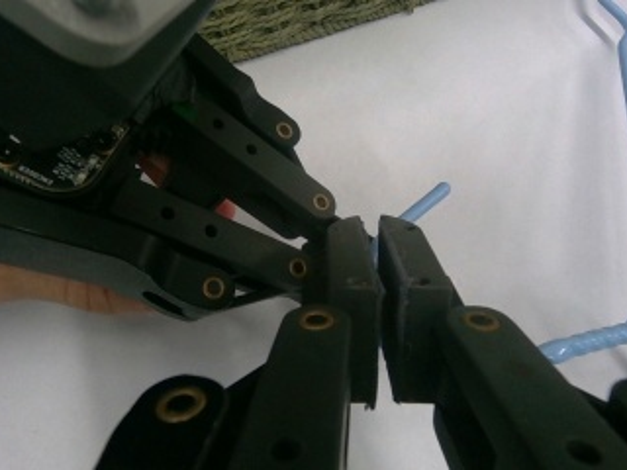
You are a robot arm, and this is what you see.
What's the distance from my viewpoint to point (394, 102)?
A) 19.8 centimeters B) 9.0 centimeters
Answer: A)
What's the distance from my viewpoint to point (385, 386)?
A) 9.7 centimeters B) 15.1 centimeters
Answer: B)
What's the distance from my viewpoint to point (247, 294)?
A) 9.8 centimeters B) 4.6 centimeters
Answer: A)
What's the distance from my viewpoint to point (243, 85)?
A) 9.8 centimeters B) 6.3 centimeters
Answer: A)
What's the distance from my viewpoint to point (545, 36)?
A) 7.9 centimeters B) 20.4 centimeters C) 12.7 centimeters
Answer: B)
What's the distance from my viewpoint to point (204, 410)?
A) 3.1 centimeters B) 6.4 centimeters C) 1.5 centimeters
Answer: B)
